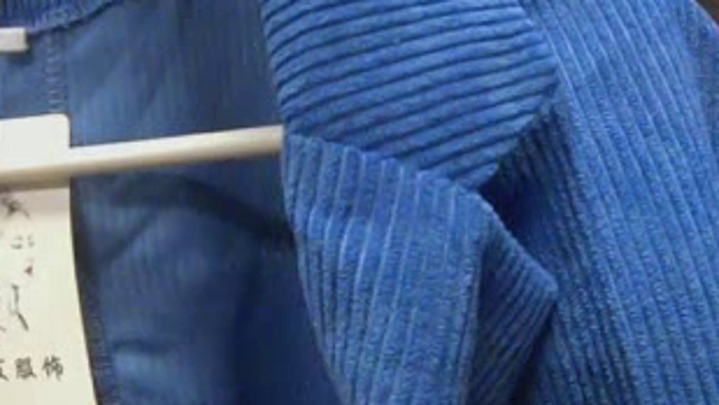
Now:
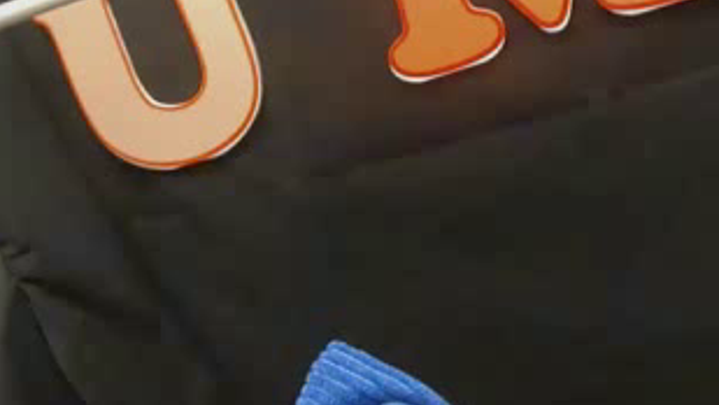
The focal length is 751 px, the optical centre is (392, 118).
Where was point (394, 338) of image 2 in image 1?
out of view
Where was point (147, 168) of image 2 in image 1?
hidden
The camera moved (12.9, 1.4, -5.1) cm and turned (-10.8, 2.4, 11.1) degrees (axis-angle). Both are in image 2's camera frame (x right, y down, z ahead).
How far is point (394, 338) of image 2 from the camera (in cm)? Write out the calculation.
Same point in image 1: out of view, so can't triangulate
Depth: about 84.5 cm
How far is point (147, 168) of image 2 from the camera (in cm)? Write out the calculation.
Same point in image 1: hidden, so can't triangulate
Depth: about 88.0 cm
